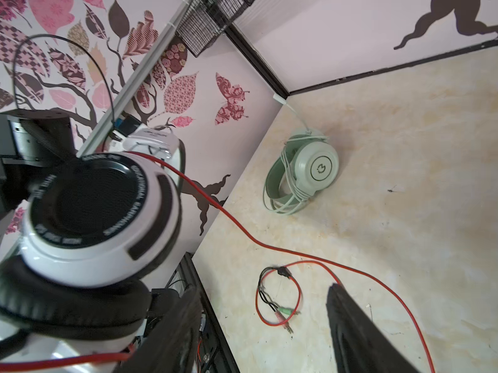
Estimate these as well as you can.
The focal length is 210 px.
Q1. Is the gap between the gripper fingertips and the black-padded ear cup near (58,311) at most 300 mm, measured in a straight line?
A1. Yep

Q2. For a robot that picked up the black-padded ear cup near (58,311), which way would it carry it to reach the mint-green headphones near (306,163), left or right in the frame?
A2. Right

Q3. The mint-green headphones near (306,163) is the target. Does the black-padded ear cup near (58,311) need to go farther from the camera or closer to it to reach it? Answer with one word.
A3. Farther

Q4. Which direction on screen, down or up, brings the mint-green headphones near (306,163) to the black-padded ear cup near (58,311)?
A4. Down

